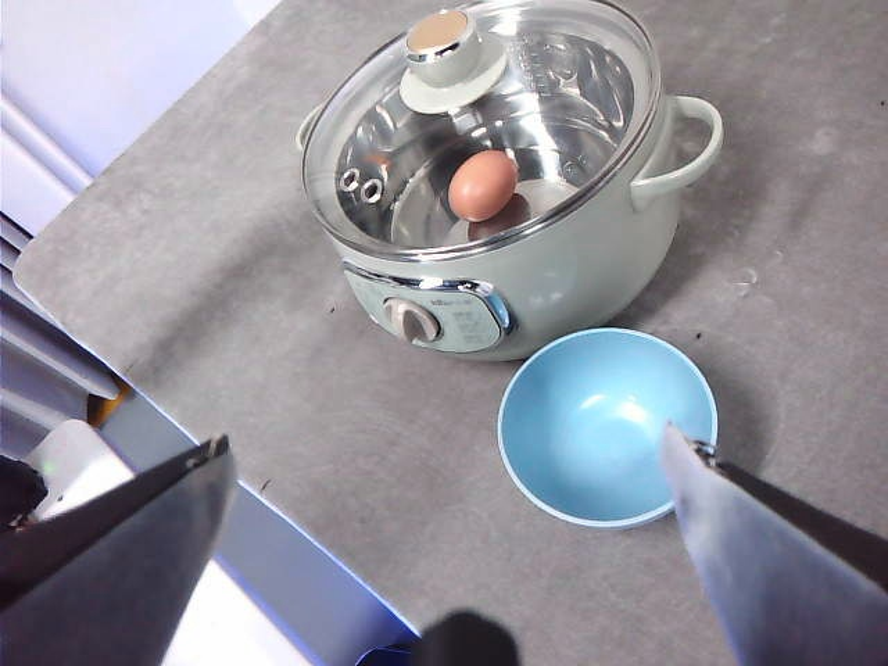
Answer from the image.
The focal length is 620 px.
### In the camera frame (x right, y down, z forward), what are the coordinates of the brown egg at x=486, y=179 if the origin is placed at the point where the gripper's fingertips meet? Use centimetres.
2.2, -13.3, 30.7

